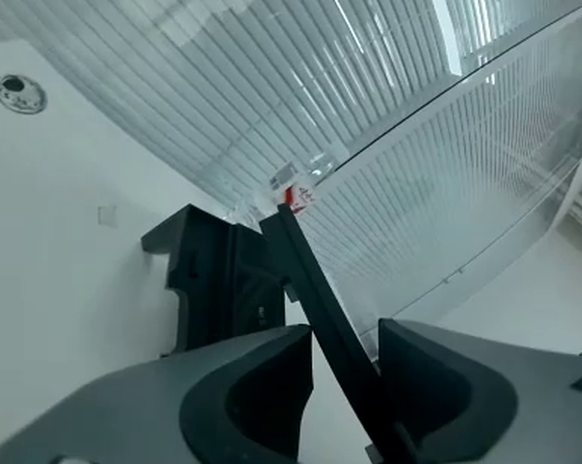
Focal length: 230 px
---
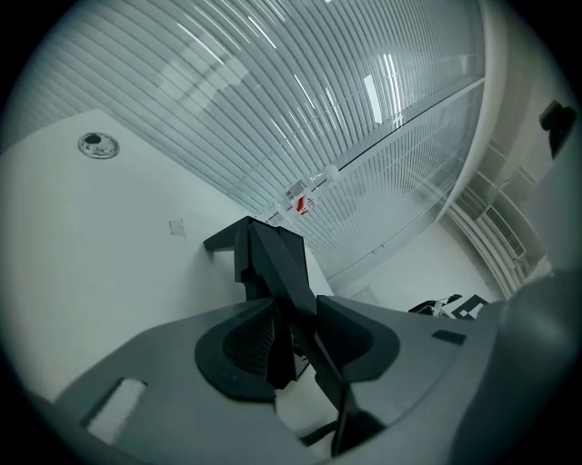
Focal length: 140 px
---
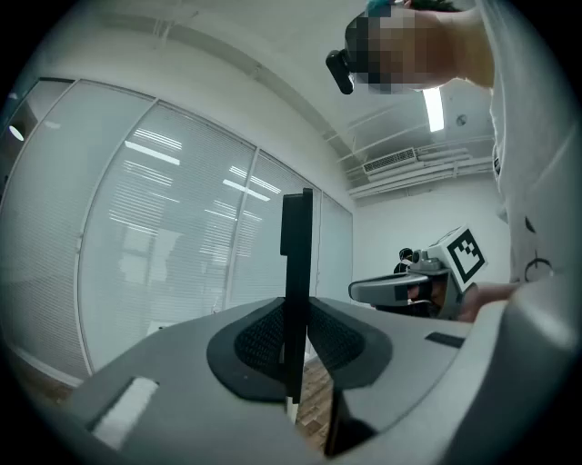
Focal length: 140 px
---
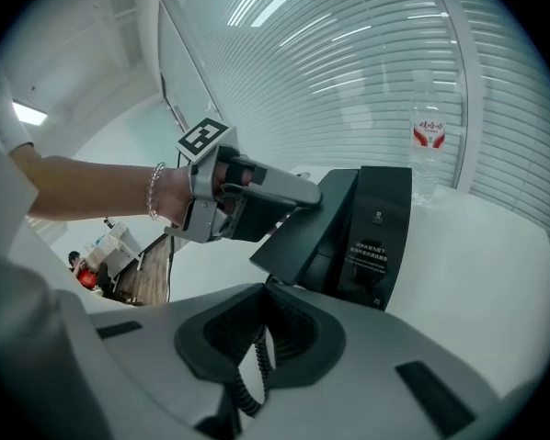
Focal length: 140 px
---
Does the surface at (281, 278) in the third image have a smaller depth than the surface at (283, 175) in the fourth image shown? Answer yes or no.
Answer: No.
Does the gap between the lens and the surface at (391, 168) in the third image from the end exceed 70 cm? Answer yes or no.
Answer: No.
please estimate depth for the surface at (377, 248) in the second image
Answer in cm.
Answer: 121.5 cm.
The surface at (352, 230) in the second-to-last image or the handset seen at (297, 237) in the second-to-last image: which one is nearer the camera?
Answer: The handset seen at (297, 237) in the second-to-last image.
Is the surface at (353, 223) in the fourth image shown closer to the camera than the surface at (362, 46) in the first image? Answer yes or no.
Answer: Yes.
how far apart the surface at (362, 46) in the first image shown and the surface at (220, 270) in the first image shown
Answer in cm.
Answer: 39.9 cm.
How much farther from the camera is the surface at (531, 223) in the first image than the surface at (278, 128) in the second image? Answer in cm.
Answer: 80.3 cm.
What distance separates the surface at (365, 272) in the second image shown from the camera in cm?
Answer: 196.4 cm.
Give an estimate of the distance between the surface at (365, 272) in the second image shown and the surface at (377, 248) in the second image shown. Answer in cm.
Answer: 94.4 cm.
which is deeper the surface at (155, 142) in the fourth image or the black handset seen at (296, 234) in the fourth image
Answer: The surface at (155, 142) in the fourth image.
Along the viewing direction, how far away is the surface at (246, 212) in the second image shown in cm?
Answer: 34.3 cm.
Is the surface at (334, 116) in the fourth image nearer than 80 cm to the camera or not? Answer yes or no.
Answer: Yes.
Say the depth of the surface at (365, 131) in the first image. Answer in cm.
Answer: 41.8 cm.
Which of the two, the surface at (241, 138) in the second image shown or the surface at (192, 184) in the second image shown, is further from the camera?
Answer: The surface at (241, 138) in the second image shown.
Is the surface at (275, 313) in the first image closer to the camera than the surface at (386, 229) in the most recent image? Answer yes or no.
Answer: No.
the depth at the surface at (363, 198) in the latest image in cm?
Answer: 15.7 cm.
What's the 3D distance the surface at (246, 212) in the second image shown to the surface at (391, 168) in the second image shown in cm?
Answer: 60.1 cm.
